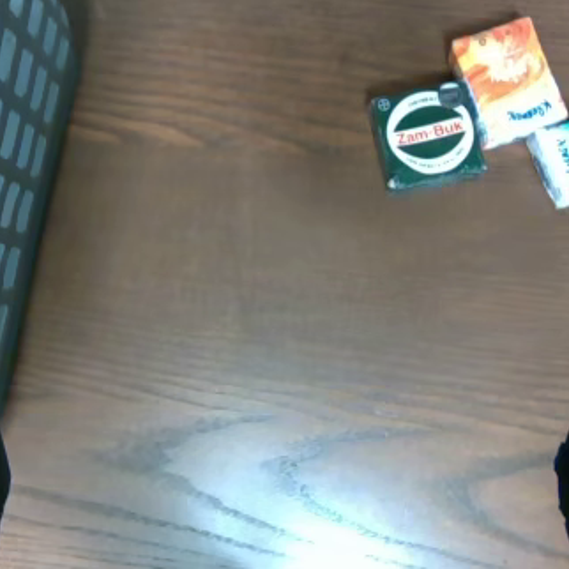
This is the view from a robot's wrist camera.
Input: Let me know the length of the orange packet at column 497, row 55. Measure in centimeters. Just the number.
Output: 7.4
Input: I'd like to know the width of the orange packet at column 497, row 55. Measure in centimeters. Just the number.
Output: 5.0
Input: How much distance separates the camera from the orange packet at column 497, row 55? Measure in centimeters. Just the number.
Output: 37.2
